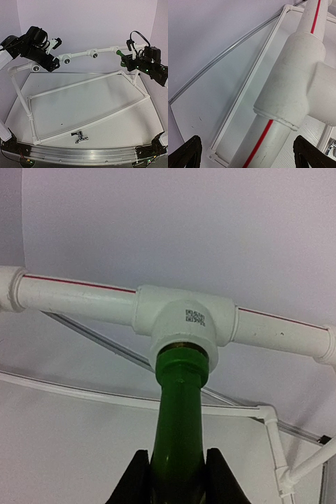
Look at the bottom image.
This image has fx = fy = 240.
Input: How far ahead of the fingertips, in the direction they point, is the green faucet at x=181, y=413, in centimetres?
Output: 1.0
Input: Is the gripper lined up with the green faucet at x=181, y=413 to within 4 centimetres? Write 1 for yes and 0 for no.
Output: 1
